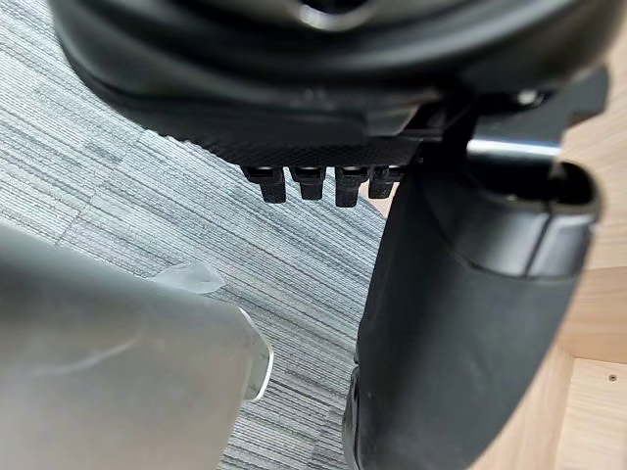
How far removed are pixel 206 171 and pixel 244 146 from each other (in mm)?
462

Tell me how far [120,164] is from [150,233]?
0.364 feet

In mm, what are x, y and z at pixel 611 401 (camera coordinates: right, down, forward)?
(504, 271, 505)

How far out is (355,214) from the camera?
584mm

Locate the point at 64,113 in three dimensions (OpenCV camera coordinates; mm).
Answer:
(-380, -197, 419)

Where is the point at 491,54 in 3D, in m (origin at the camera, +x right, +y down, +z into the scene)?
(0.022, -0.026, 0.040)

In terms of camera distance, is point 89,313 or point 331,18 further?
point 89,313

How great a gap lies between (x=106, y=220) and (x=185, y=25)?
486 mm

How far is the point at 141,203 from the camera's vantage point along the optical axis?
44.2 centimetres

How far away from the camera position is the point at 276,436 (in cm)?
46.7

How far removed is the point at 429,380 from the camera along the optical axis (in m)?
0.054

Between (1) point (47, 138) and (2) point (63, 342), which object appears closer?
(2) point (63, 342)

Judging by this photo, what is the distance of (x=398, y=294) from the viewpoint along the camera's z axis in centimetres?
5.6

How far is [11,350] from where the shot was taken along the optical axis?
0.265 ft

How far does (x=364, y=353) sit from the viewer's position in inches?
2.71

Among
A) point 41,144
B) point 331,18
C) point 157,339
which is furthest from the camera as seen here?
point 41,144

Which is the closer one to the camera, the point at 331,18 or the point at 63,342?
the point at 331,18

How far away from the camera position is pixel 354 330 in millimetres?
546

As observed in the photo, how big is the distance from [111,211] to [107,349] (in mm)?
415

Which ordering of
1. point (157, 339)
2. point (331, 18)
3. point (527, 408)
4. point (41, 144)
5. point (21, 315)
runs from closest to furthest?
point (331, 18) < point (21, 315) < point (157, 339) < point (41, 144) < point (527, 408)

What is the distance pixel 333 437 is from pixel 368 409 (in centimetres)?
52.0

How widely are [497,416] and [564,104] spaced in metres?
0.056

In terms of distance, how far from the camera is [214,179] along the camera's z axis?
0.488 meters
